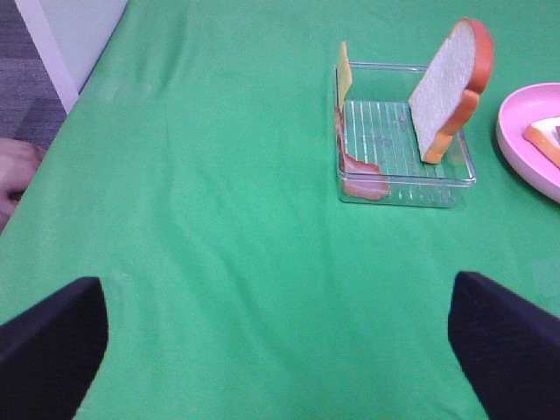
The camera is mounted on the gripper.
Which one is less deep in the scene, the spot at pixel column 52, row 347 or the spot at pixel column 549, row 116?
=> The spot at pixel column 52, row 347
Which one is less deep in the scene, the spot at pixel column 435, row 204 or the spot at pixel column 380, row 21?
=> The spot at pixel column 435, row 204
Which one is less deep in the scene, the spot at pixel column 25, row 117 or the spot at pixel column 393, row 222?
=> The spot at pixel column 393, row 222
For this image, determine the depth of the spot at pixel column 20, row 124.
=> Approx. 65.9 inches
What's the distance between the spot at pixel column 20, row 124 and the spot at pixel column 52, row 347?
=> Approx. 73.3 inches
